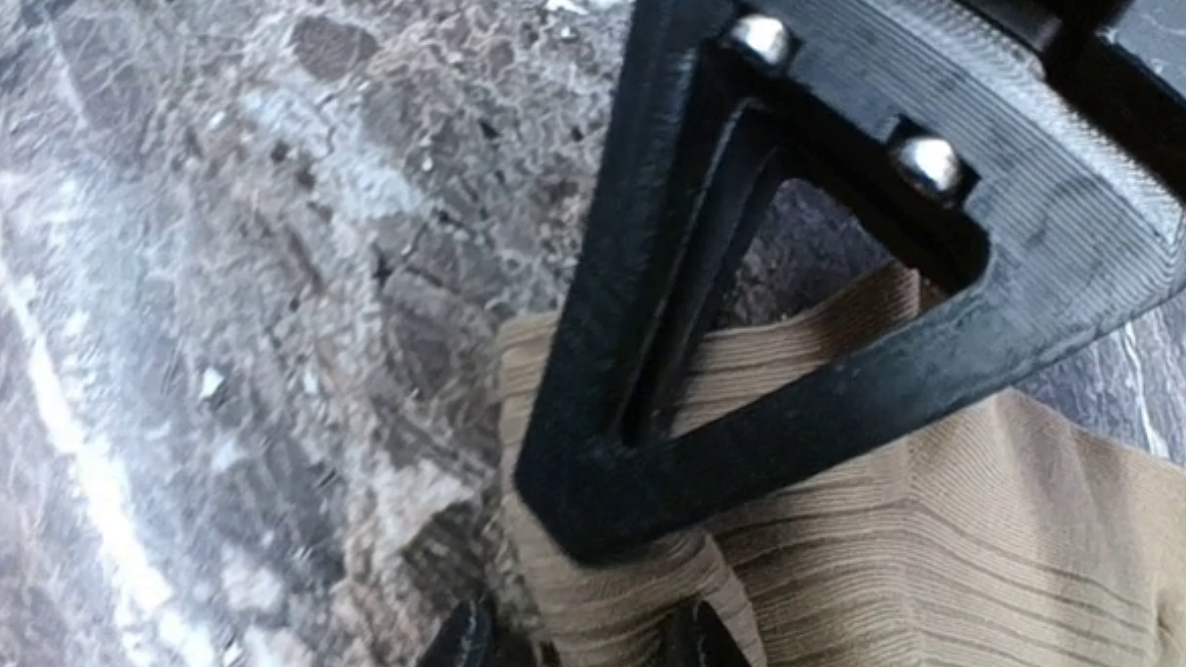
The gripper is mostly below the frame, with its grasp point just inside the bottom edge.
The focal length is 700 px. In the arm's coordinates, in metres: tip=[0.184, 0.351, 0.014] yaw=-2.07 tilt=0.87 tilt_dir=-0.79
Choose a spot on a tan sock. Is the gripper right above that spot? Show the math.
Tan sock: pixel (1014, 556)
Where the gripper would land: (581, 637)
Gap right in the image ≈ 0.101 m
Gap up in the image ≈ 0.004 m
Image right, in the arm's axes = (cos(yaw), sin(yaw)) = (cos(-2.07), sin(-2.07)) = (-0.479, -0.878)
Image up, in the arm's axes = (-sin(yaw), cos(yaw)) = (0.878, -0.479)
Move = gap right × image right + gap up × image up = 0.101 × (-0.479, -0.878) + 0.004 × (0.878, -0.479) = (-0.045, -0.091) m
New position = tip + move = (0.184, 0.351) + (-0.045, -0.091) = (0.139, 0.260) m
Distance to move = √((-0.045)² + (-0.091)²) = 0.102 m
Lined up (within 0.02 m)? 0.102 ≥ 0.02, so no
